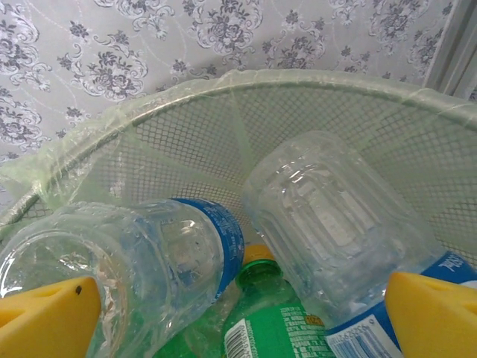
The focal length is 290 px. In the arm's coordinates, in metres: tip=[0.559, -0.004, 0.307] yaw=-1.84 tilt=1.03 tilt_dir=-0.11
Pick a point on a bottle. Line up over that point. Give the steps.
Bottle: at (267, 324)
Where the gripper would land: (273, 313)
Gap right in the picture ≈ -0.003 m
Gap up in the picture ≈ -0.005 m
Picture right, in the arm's axes = (cos(yaw), sin(yaw)) = (cos(-1.84), sin(-1.84)) = (-0.266, -0.964)
Picture up, in the arm's axes = (-sin(yaw), cos(yaw)) = (0.964, -0.266)
Move = gap right · picture right + gap up · picture up = -0.003 · (-0.266, -0.964) + (-0.005) · (0.964, -0.266) = (-0.004, 0.004) m
Target = tip + move = (0.559, -0.004) + (-0.004, 0.004) = (0.555, 0.000) m
Distance to move = √((-0.004)² + 0.004²) = 0.006 m
Lined up to begin with (within 0.02 m)? 0.006 < 0.02, so yes
